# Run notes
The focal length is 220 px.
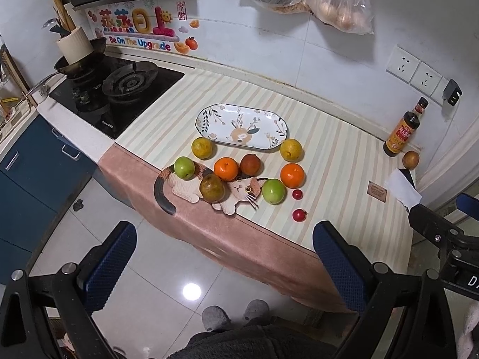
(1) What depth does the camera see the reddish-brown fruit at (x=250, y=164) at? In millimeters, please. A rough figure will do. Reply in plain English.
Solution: The distance between the lens and the reddish-brown fruit at (x=250, y=164) is 541 mm.
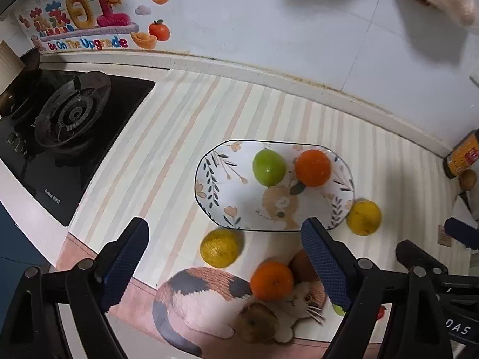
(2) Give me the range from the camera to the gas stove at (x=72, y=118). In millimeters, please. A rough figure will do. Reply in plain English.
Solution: The depth of the gas stove at (x=72, y=118) is 450 mm.
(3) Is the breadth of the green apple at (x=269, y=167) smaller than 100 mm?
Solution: yep
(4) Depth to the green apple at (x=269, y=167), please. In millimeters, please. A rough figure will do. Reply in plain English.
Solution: The estimated depth of the green apple at (x=269, y=167) from the camera is 331 mm.
